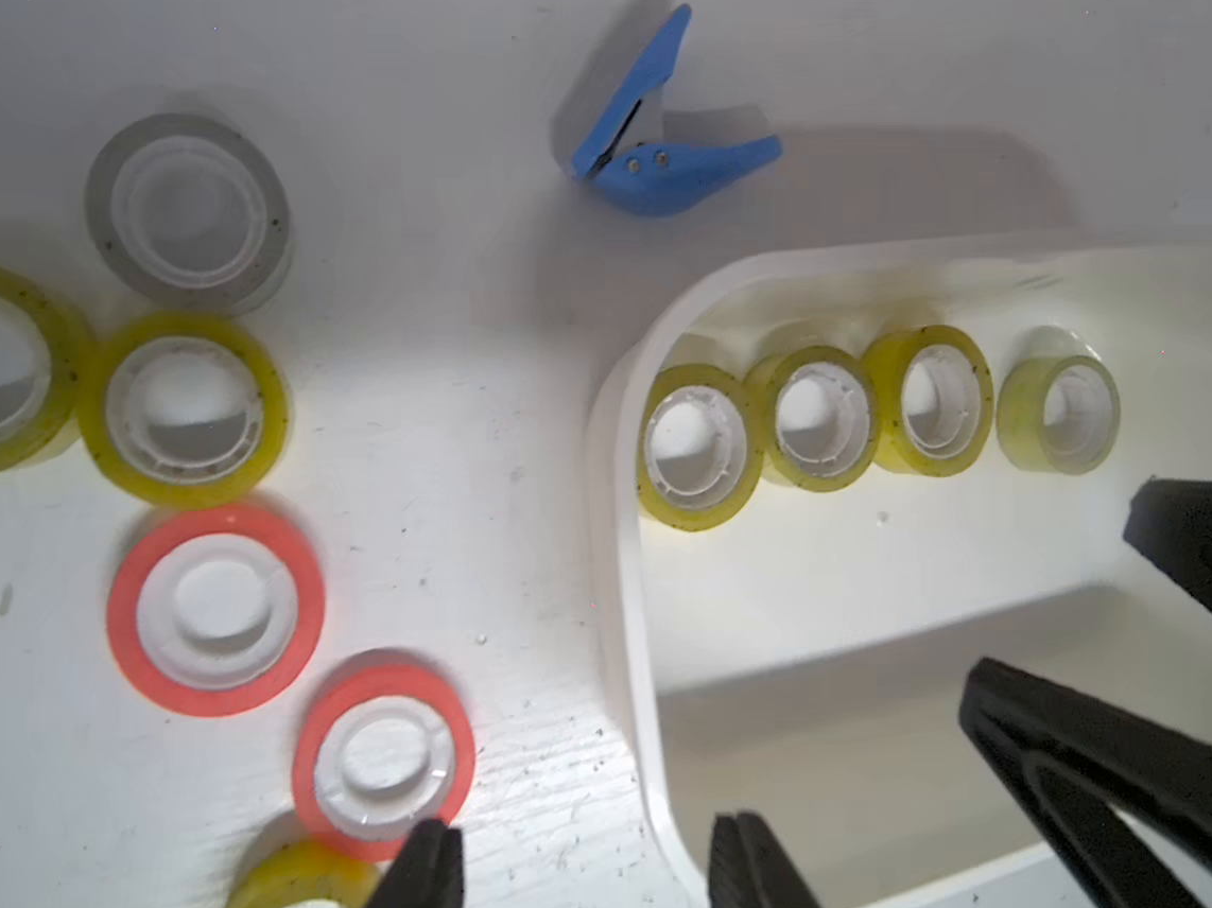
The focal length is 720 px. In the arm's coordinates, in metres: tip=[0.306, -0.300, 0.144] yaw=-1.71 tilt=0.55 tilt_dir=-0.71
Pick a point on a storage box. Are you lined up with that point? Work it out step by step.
Storage box: pixel (624, 586)
Spot straight below the gripper: (462, 609)
Gap right in the picture ≈ 0.029 m
Gap up in the picture ≈ 0.017 m
Picture right, in the arm's axes = (cos(yaw), sin(yaw)) = (cos(-1.71), sin(-1.71)) = (-0.139, -0.990)
Picture up, in the arm's axes = (-sin(yaw), cos(yaw)) = (0.990, -0.139)
Move = gap right × picture right + gap up × picture up = 0.029 × (-0.139, -0.990) + 0.017 × (0.990, -0.139) = (0.013, -0.031) m
Target = tip + move = (0.306, -0.300) + (0.013, -0.031) = (0.319, -0.331) m
Length of the move = √(0.013² + (-0.031)²) = 0.034 m
Lined up (within 0.02 m)? 0.034 ≥ 0.02, so no
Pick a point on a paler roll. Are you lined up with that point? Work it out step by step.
Paler roll: pixel (1021, 417)
Spot straight below the gripper: (462, 609)
Gap right in the picture ≈ 0.203 m
Gap up in the picture ≈ 0.055 m
Picture right, in the arm's axes = (cos(yaw), sin(yaw)) = (cos(-1.71), sin(-1.71)) = (-0.139, -0.990)
Picture up, in the arm's axes = (-sin(yaw), cos(yaw)) = (0.990, -0.139)
Move = gap right × picture right + gap up × picture up = 0.203 × (-0.139, -0.990) + 0.055 × (0.990, -0.139) = (0.026, -0.209) m
Target = tip + move = (0.306, -0.300) + (0.026, -0.209) = (0.332, -0.509) m
Length of the move = √(0.026² + (-0.209)²) = 0.211 m
Lined up (within 0.02 m)? 0.211 ≥ 0.02, so no
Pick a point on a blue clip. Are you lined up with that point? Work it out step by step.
Blue clip: pixel (669, 169)
Spot straight below the gripper: (462, 609)
Gap right in the picture ≈ 0.058 m
Gap up in the picture ≈ 0.124 m
Picture right, in the arm's axes = (cos(yaw), sin(yaw)) = (cos(-1.71), sin(-1.71)) = (-0.139, -0.990)
Picture up, in the arm's axes = (-sin(yaw), cos(yaw)) = (0.990, -0.139)
Move = gap right × picture right + gap up × picture up = 0.058 × (-0.139, -0.990) + 0.124 × (0.990, -0.139) = (0.115, -0.075) m
Target = tip + move = (0.306, -0.300) + (0.115, -0.075) = (0.421, -0.375) m
Length of the move = √(0.115² + (-0.075)²) = 0.137 m
Lined up (within 0.02 m)? 0.137 ≥ 0.02, so no
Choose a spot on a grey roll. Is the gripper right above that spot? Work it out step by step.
Grey roll: pixel (111, 202)
Spot straight below the gripper: (462, 609)
Gap right in the picture ≈ -0.089 m
Gap up in the picture ≈ 0.106 m
Picture right, in the arm's axes = (cos(yaw), sin(yaw)) = (cos(-1.71), sin(-1.71)) = (-0.139, -0.990)
Picture up, in the arm's axes = (-sin(yaw), cos(yaw)) = (0.990, -0.139)
Move = gap right × picture right + gap up × picture up = -0.089 × (-0.139, -0.990) + 0.106 × (0.990, -0.139) = (0.117, 0.073) m
Target = tip + move = (0.306, -0.300) + (0.117, 0.073) = (0.423, -0.227) m
Length of the move = √(0.117² + 0.073²) = 0.138 m
Lined up (within 0.02 m)? 0.138 ≥ 0.02, so no
